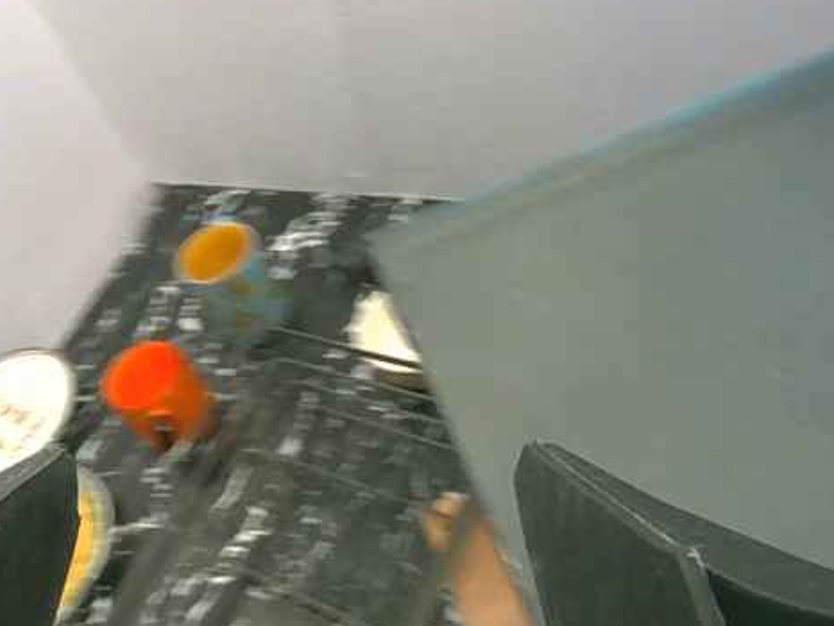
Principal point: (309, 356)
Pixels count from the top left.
Operator: The camera defines the axes x right, y down, z forward. What's the position of the orange mug relative to it in inches?
Robot: (-5.7, 1.4, 29.6)
